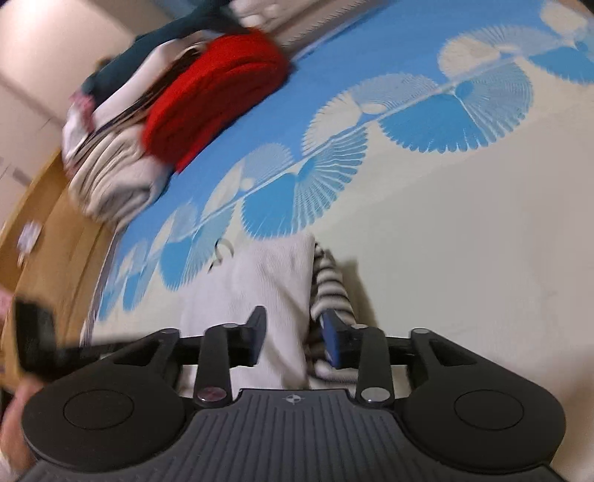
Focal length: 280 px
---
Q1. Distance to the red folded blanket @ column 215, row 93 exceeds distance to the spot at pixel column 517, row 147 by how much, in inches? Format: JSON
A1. {"estimate_in": 19.8}

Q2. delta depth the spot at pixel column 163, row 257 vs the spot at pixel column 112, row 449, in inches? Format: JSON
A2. {"estimate_in": 25.2}

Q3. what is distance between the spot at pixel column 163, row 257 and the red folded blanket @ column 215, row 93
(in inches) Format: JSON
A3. {"estimate_in": 20.1}

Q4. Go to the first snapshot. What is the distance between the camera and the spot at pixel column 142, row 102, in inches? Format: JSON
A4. {"estimate_in": 31.0}

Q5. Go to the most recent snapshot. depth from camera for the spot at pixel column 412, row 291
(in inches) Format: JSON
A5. {"estimate_in": 9.6}

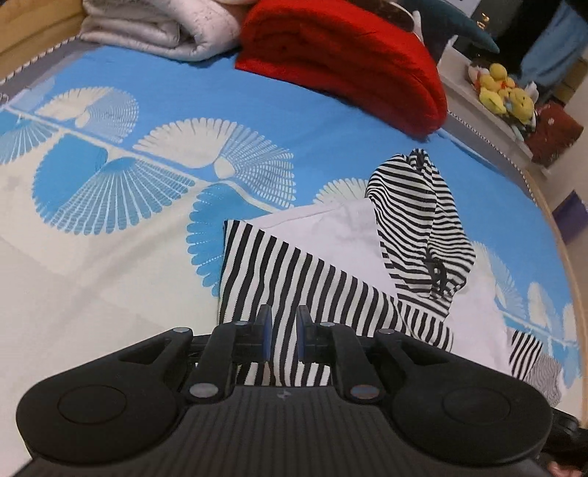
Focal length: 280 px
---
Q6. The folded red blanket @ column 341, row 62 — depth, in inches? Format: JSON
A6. {"estimate_in": 20.0}

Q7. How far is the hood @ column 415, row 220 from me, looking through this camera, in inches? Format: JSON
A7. {"estimate_in": 16.6}

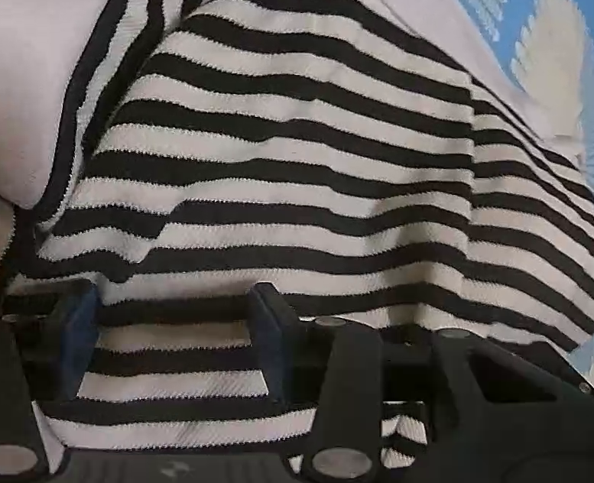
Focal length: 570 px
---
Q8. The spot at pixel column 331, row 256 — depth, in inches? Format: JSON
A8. {"estimate_in": 7.0}

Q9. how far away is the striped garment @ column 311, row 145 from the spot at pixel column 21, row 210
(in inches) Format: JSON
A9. {"estimate_in": 3.5}

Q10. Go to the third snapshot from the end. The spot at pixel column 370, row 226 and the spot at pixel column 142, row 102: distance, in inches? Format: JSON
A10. {"estimate_in": 37.3}

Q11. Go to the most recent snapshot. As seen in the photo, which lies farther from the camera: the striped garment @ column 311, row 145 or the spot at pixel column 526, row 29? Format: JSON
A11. {"estimate": "spot at pixel column 526, row 29"}

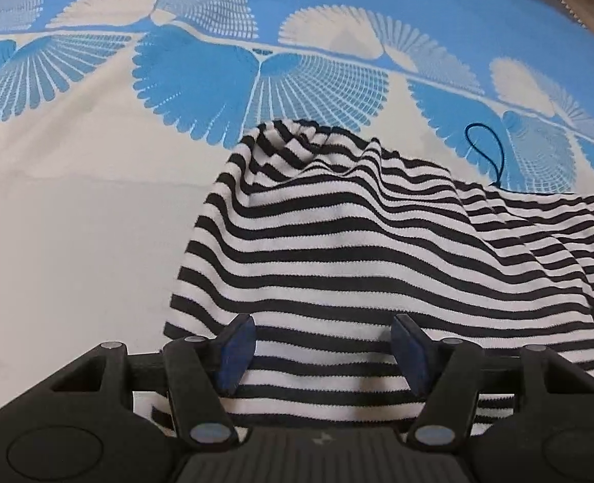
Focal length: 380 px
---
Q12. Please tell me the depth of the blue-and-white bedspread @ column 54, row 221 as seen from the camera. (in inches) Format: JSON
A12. {"estimate_in": 8.0}

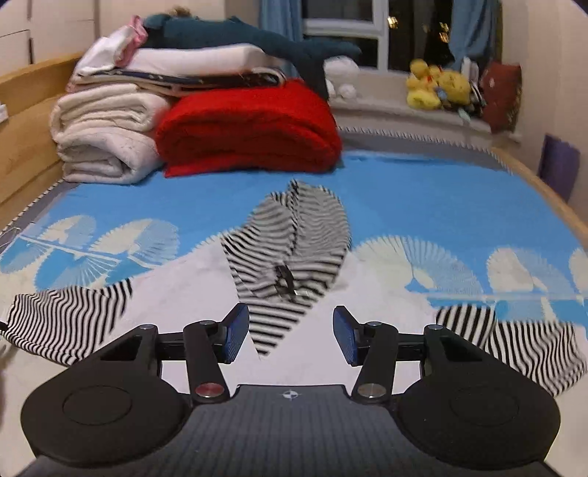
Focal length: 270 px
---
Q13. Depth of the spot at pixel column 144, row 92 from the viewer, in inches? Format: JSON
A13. {"estimate_in": 27.3}

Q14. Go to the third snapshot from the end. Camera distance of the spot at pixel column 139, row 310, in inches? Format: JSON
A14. {"estimate_in": 5.8}

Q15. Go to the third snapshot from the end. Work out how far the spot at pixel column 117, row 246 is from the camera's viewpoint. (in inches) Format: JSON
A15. {"estimate_in": 5.6}

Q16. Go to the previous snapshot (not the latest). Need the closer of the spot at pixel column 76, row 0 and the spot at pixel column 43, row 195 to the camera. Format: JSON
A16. {"estimate": "spot at pixel column 43, row 195"}

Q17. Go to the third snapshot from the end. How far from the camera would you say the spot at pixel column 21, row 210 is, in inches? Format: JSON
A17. {"estimate_in": 5.1}

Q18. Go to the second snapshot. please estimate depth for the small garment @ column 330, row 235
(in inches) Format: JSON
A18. {"estimate_in": 14.1}

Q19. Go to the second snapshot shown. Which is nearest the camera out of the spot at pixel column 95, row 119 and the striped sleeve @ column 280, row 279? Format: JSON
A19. {"estimate": "striped sleeve @ column 280, row 279"}

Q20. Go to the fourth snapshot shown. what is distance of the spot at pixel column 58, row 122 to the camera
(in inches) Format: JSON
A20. {"estimate_in": 9.4}

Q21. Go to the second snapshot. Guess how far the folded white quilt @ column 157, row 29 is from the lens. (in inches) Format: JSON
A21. {"estimate_in": 17.7}

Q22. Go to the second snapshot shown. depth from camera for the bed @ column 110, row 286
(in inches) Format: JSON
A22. {"estimate_in": 9.4}

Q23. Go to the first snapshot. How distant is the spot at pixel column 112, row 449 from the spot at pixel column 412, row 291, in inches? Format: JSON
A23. {"estimate_in": 10.0}

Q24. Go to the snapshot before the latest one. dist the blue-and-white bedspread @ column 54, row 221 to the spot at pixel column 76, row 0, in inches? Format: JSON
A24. {"estimate_in": 12.5}

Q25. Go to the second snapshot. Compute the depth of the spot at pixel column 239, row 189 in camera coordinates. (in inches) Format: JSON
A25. {"estimate_in": 14.1}

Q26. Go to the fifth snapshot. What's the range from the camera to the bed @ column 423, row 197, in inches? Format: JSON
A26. {"estimate_in": 26.3}

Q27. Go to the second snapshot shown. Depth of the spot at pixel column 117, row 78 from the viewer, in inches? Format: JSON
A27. {"estimate_in": 16.4}

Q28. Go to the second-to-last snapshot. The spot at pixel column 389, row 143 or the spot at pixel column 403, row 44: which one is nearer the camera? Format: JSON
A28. {"estimate": "spot at pixel column 389, row 143"}

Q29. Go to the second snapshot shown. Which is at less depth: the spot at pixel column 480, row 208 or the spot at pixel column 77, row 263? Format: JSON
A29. {"estimate": "spot at pixel column 77, row 263"}

